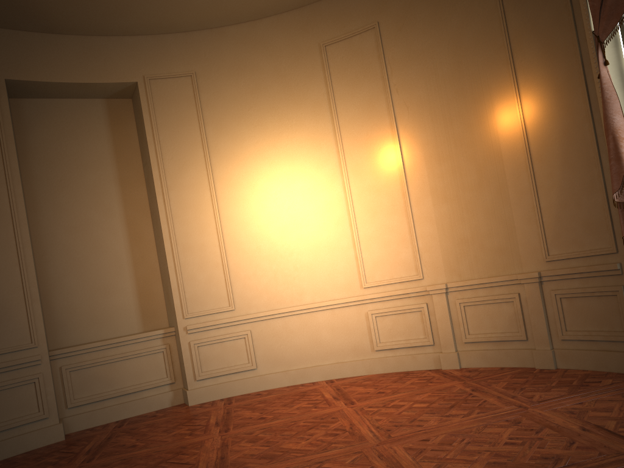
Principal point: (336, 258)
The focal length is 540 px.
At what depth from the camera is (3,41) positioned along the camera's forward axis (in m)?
5.57

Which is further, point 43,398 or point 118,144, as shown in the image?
point 118,144

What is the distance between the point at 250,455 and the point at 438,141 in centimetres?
352

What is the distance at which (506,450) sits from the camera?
124 inches

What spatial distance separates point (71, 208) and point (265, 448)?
12.8 feet

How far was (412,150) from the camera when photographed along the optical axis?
573cm

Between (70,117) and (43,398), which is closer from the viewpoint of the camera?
(43,398)

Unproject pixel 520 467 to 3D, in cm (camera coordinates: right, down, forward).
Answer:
(98, 111, 289)

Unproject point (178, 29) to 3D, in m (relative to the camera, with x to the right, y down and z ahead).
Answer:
(-1.83, -2.65, 6.23)

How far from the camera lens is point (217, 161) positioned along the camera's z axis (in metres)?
6.29

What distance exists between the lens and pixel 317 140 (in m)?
6.19

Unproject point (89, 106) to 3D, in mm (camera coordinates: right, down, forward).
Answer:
(-2934, -1808, 6401)

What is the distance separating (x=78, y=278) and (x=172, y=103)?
89.4 inches

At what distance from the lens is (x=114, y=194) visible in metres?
6.43

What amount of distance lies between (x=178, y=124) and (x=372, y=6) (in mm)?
2543

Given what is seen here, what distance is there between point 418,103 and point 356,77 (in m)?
0.82

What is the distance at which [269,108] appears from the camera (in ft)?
20.6

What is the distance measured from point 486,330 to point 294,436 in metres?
2.29

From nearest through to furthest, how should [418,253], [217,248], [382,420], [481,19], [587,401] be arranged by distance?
[587,401] < [382,420] < [481,19] < [418,253] < [217,248]

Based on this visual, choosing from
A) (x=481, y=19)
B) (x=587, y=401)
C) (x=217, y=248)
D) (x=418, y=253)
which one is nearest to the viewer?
(x=587, y=401)

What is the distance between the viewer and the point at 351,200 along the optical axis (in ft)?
19.9

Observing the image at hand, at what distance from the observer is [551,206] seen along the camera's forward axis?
15.6 ft

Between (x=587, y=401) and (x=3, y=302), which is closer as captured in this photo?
(x=587, y=401)
